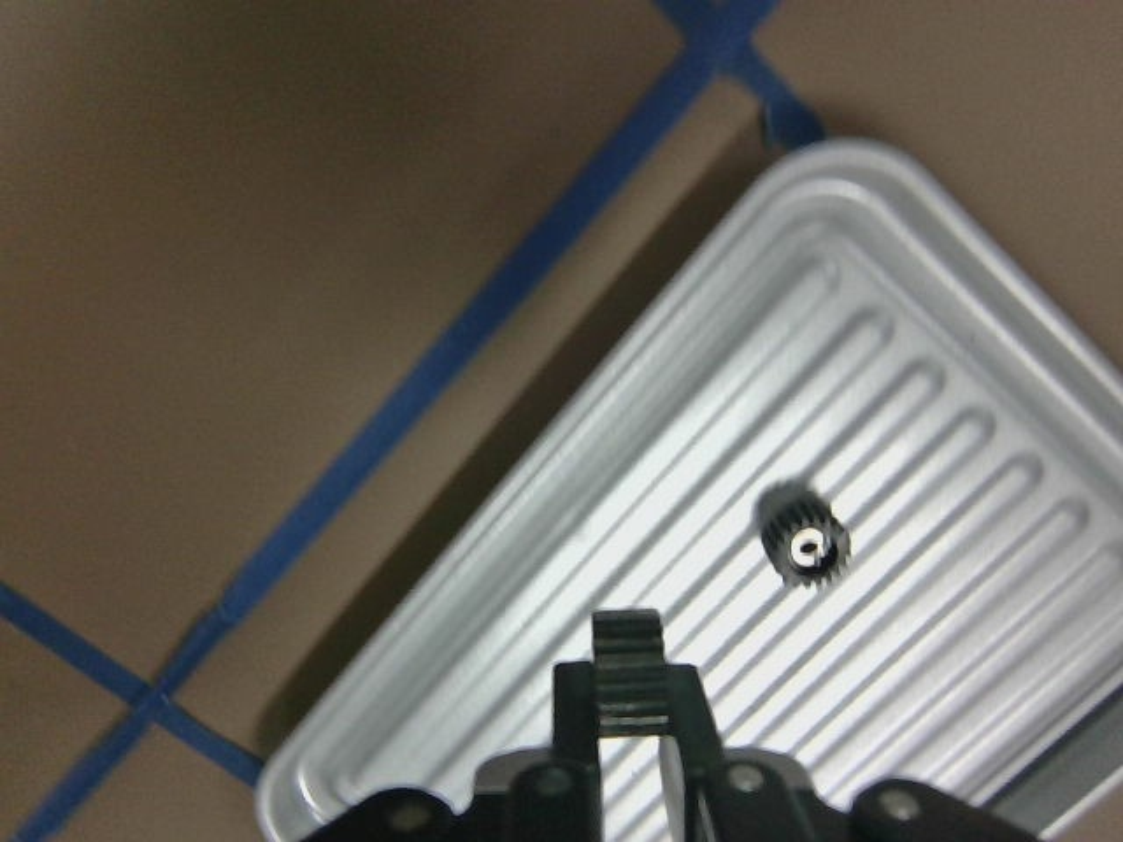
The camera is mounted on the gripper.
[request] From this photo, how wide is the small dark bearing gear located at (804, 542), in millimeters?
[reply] 22 millimeters
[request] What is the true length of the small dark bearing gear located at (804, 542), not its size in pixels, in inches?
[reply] 1.3 inches
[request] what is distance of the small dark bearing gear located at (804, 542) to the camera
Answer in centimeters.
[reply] 24.0 centimeters
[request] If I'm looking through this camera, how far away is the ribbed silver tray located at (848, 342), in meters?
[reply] 0.224 meters
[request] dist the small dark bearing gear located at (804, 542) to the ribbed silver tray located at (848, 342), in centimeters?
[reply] 6.0 centimeters
